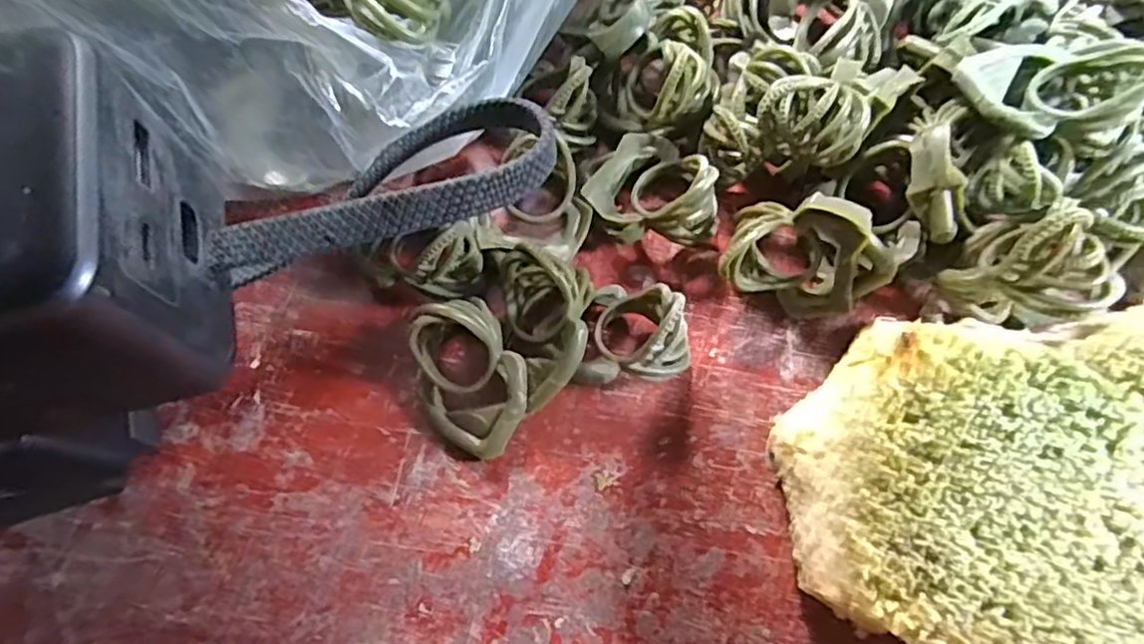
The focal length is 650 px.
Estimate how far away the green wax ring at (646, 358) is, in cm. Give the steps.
Opposite edges: (581, 363), (690, 363)
Real size ≈ 3.0 cm
Size in pixels = 690 - 581 = 109 px
Distance = focal length · real size / size in pixels = 650 · 3.0 / 109 = 17.9 cm
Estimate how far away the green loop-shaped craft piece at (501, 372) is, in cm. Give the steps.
Opposite edges: (454, 299), (492, 459)
Real size ≈ 4.4 cm
Size in pixels = √((492 - 454)² + (459 - 299)²) = 164 px
Distance = focal length · real size / size in pixels = 650 · 4.4 / 164 = 17.4 cm
